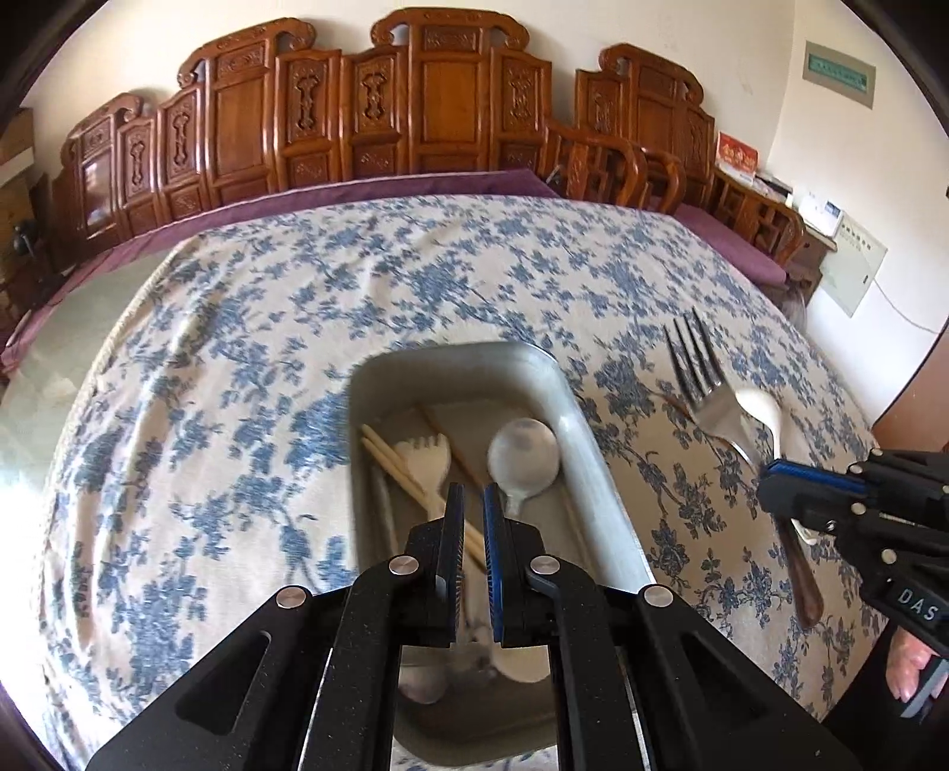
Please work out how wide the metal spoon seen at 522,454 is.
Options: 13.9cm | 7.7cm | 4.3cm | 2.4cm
4.3cm
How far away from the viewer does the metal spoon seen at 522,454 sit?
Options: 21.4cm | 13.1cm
21.4cm
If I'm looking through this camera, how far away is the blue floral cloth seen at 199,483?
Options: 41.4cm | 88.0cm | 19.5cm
19.5cm
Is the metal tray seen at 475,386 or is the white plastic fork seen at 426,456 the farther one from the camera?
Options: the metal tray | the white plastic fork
the metal tray
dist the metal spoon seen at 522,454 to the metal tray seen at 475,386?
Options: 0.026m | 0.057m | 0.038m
0.057m
